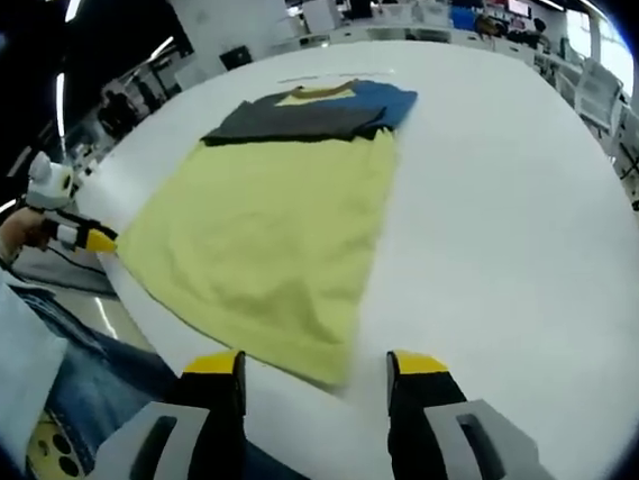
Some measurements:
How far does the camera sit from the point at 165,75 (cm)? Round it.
386 centimetres

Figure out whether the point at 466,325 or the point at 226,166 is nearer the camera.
the point at 466,325

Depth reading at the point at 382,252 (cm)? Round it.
15 centimetres

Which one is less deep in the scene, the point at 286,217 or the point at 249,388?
the point at 249,388

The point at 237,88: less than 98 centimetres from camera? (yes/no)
yes

